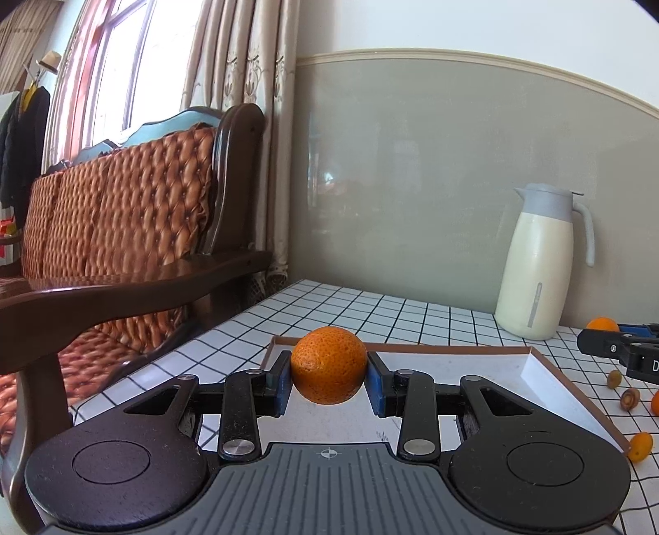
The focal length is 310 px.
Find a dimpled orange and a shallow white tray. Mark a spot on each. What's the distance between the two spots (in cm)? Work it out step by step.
Dimpled orange: pixel (328, 364), depth: about 12.5 cm
Shallow white tray: pixel (531, 373), depth: about 33.0 cm
Difference across the image: about 27.8 cm
Depth difference = 33.0 - 12.5 = 20.5 cm
Total distance = sqrt(difference across the image^2 + depth difference^2) = sqrt(27.8^2 + 20.5^2) = 34.5 cm
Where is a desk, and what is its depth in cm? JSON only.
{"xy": [371, 311], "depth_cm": 56.9}
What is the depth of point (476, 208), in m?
0.59
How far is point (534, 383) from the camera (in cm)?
32.1
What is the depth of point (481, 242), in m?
0.60
